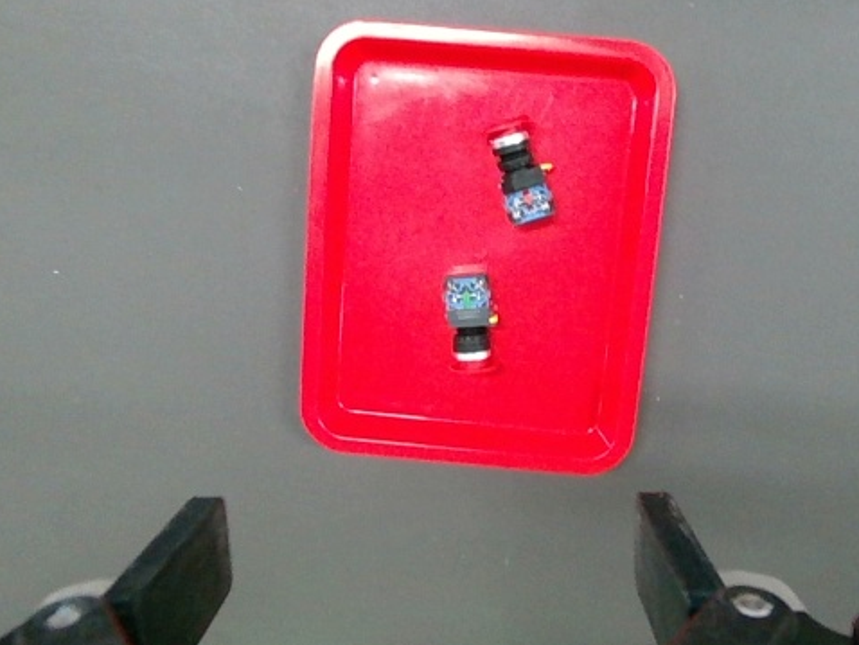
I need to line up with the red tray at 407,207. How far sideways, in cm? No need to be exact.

It's 5 centimeters left.

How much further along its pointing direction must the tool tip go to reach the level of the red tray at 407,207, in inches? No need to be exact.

The red tray at 407,207: 15 inches.

